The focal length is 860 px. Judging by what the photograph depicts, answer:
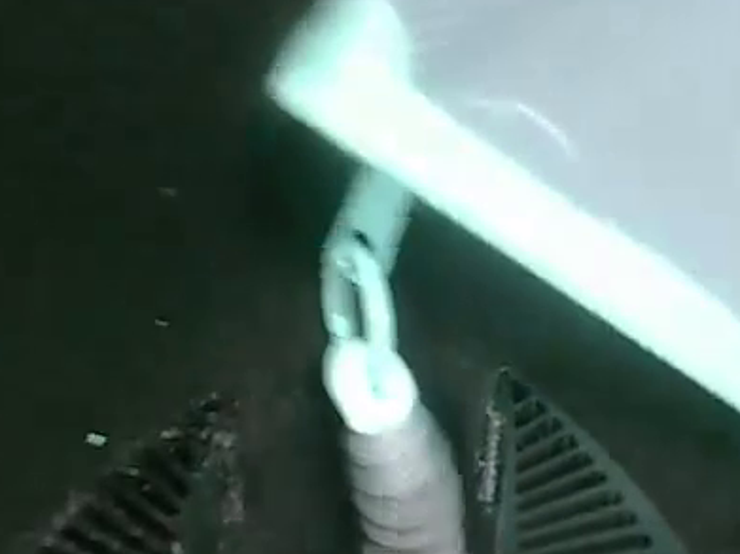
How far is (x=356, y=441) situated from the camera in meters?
0.142

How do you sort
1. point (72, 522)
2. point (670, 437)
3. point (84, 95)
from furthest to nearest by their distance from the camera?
point (670, 437), point (84, 95), point (72, 522)

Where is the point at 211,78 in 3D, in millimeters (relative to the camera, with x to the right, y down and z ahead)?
(-24, -30, 131)

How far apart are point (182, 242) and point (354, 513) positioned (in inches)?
2.27

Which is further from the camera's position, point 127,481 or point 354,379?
point 354,379

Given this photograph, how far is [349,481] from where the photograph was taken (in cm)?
14.9

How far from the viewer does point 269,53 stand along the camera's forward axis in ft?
0.428

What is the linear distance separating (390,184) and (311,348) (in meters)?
0.031

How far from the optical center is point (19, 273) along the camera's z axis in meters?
0.136

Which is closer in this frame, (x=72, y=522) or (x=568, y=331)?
(x=72, y=522)

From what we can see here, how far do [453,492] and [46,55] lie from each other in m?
0.096

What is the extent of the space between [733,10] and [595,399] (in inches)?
2.60

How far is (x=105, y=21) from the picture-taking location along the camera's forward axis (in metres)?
0.127

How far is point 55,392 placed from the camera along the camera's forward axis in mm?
142

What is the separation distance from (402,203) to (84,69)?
53mm

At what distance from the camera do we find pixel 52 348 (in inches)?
5.51

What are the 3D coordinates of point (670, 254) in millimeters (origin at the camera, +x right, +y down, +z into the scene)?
(49, -4, 145)

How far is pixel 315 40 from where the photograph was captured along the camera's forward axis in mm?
130

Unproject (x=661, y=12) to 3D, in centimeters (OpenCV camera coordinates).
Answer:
(4.4, -4.0, 13.4)

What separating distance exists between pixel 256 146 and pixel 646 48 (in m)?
0.062

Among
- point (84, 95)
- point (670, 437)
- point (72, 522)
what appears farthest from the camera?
point (670, 437)

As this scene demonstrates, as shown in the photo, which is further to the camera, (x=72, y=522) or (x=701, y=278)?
(x=701, y=278)

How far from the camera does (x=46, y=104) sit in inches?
5.10
